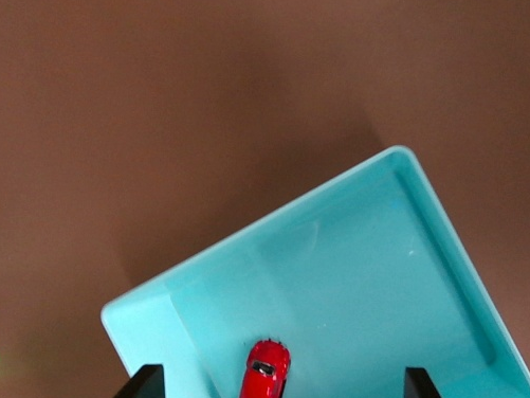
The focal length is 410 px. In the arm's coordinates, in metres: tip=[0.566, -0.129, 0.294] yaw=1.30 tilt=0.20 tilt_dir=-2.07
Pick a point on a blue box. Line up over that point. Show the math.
Blue box: pixel (358, 275)
Where the gripper would land: (353, 264)
Error right in the picture ≈ 0.005 m
Error up in the picture ≈ -0.012 m
Picture right, in the arm's axes = (cos(yaw), sin(yaw)) = (cos(1.30), sin(1.30)) = (0.267, 0.964)
Picture up, in the arm's axes = (-sin(yaw), cos(yaw)) = (-0.964, 0.267)
Move = error right × picture right + error up × picture up = 0.005 × (0.267, 0.964) + (-0.012) × (-0.964, 0.267) = (0.013, 0.002) m
New position = tip + move = (0.566, -0.129) + (0.013, 0.002) = (0.579, -0.127) m
Length of the move = √(0.013² + 0.002²) = 0.013 m
Lined up to begin with (within 0.02 m)? 0.013 < 0.02, so yes
